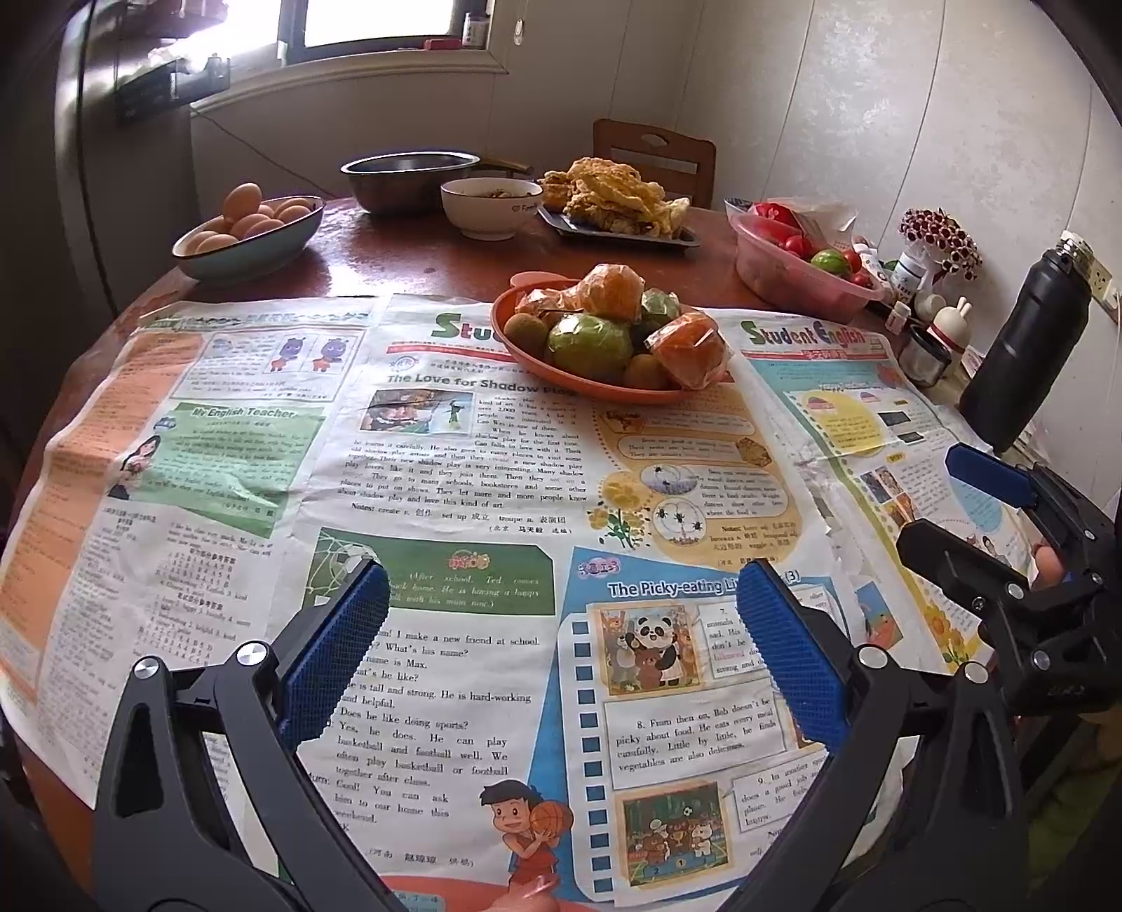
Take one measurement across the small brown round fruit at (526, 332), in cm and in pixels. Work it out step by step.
True size ~ 2.7 cm
Edge pixels: (507, 321), (545, 343)
Size in the image = sqrt((545 - 507)**2 + (343 - 321)**2) = 44 px
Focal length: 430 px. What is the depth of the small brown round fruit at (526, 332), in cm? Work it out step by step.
Depth = focal length * true size / size in the image = 430 * 2.7 / 44 = 26.4 cm
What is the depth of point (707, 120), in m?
1.03
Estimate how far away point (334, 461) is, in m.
0.20
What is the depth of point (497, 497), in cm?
20.0
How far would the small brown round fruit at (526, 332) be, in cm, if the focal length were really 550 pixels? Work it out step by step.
Depth = focal length * true size / size in the image = 550 * 2.7 / 44 = 33.8 cm
